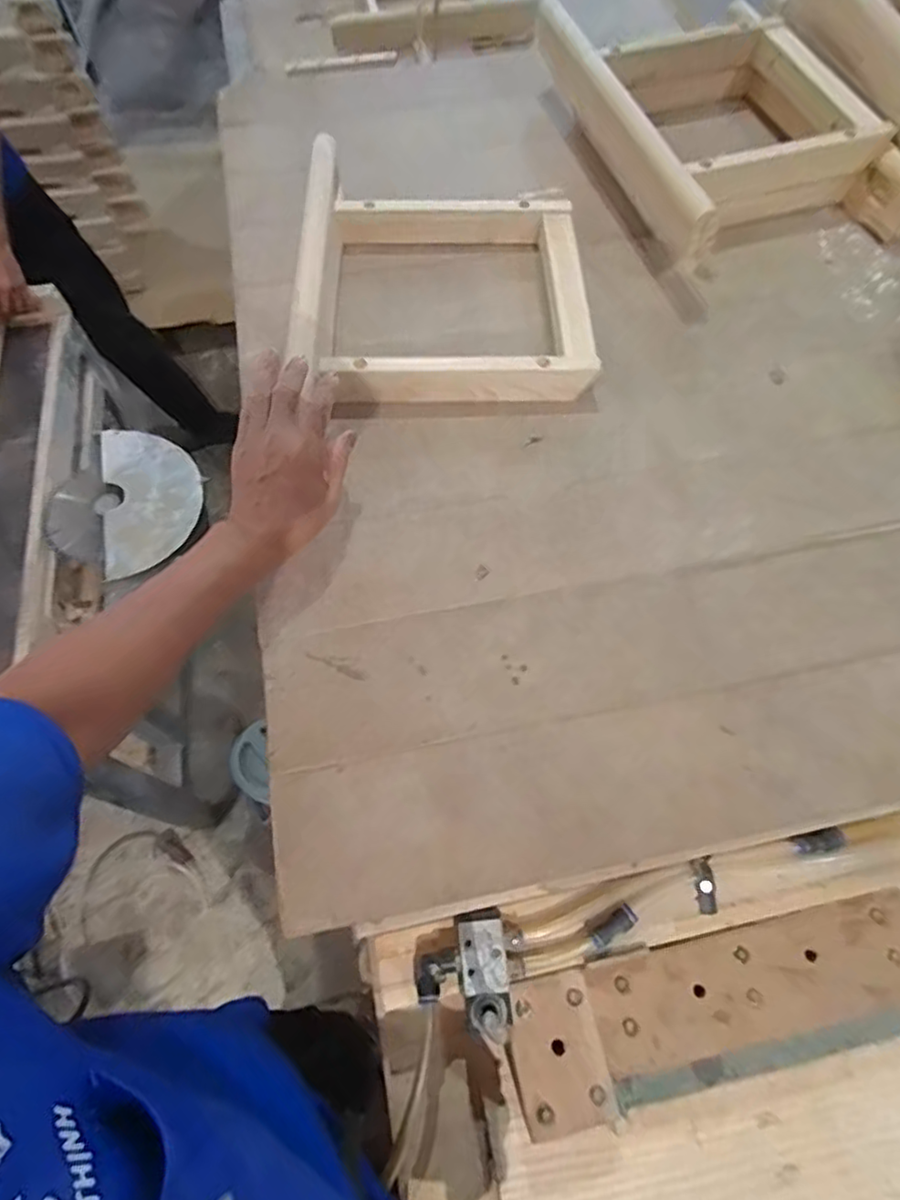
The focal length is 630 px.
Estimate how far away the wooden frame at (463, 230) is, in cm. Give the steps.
Edge pixels: (287, 331), (593, 329)
Real size ≈ 35.4 cm
Size in the image = √((593 − 287)² + (331 − 329)²) = 306 px
Depth = focal length × real size / size in the image = 630 × 35.4 / 306 = 72.9 cm
